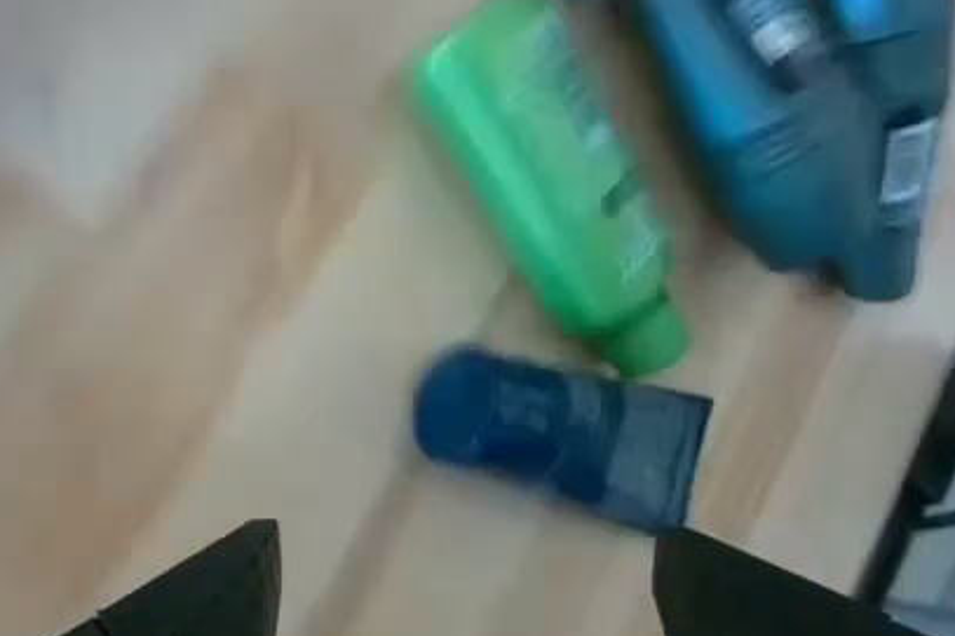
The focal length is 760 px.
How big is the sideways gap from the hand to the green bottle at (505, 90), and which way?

right 1.3 centimeters

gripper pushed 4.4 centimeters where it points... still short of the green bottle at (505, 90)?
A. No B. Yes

B.

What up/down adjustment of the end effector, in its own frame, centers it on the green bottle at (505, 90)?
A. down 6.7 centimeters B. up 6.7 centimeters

B.

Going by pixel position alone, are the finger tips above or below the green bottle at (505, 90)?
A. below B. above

A.

